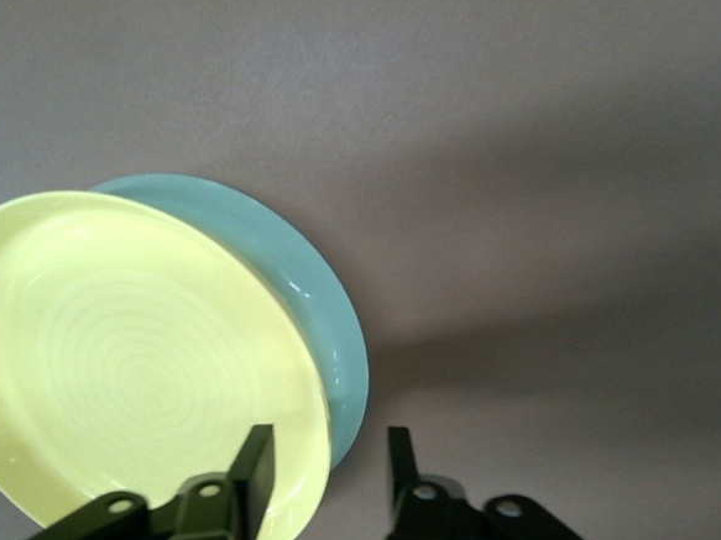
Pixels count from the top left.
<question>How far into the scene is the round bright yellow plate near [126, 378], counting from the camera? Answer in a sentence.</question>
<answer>It's about 230 millimetres away.</answer>
